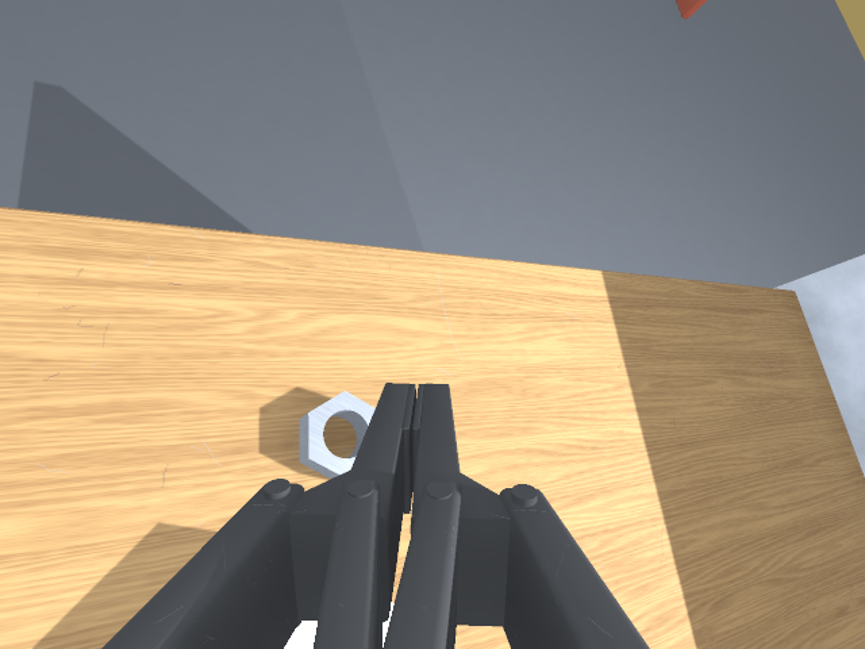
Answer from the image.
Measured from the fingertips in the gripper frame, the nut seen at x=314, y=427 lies 5.6 centimetres left, 5.2 centimetres down and 8.8 centimetres forward.
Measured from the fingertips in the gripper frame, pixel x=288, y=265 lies 8.4 centimetres left, 1.7 centimetres up and 15.4 centimetres forward.
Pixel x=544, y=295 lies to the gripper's right.
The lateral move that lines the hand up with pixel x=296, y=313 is 7.7 centimetres left.
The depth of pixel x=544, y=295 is 37.4 centimetres.
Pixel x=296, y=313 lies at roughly 28.0 centimetres from the camera.
